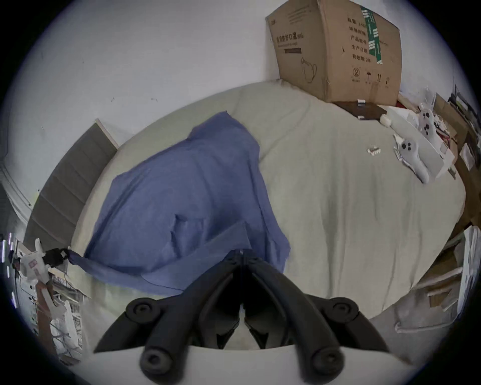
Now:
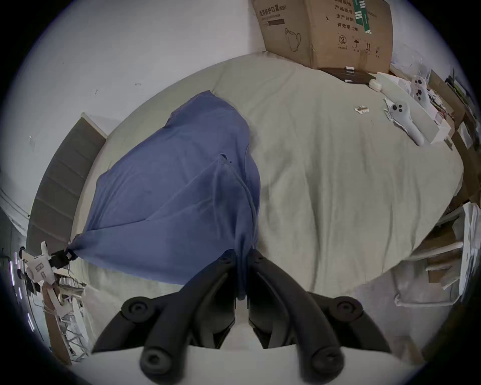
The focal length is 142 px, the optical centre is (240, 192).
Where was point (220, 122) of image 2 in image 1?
[240, 157]
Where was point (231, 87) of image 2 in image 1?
[248, 117]
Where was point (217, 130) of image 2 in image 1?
[237, 165]
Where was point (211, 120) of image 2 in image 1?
[230, 154]
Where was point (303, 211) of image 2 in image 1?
[318, 255]
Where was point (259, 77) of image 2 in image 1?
[276, 109]
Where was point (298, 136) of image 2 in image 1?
[316, 179]
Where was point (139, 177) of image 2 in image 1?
[152, 201]
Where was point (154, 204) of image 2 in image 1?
[170, 233]
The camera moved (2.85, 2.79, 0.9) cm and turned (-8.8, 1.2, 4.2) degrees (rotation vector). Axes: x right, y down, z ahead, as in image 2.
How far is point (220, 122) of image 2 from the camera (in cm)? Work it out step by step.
Same point in image 1: (240, 157)
Lens distortion: too large to triangulate
Depth ≈ 27.7 cm
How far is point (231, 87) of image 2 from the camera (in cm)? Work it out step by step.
Same point in image 1: (248, 117)
Lens distortion: too large to triangulate
Depth ≈ 38.5 cm
